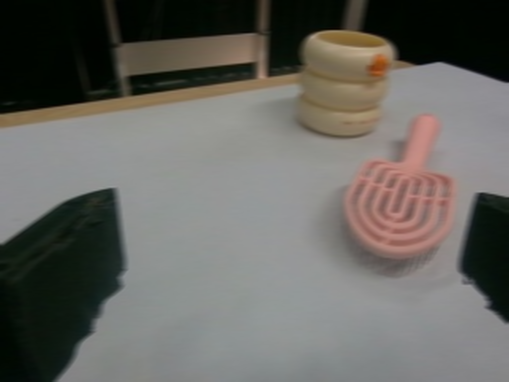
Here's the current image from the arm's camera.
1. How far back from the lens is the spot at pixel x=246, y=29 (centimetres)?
approximately 193.6 centimetres
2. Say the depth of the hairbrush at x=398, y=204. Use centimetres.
approximately 25.2 centimetres
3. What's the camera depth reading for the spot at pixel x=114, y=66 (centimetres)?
approximately 166.2 centimetres
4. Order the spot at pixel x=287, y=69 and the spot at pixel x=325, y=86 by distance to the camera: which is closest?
the spot at pixel x=325, y=86
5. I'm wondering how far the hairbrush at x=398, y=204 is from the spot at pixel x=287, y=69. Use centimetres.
approximately 188.9 centimetres
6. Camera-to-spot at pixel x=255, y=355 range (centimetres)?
approximately 18.7 centimetres
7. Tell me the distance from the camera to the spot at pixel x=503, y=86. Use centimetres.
approximately 58.8 centimetres
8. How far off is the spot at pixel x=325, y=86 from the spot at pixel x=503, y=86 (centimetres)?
approximately 42.1 centimetres
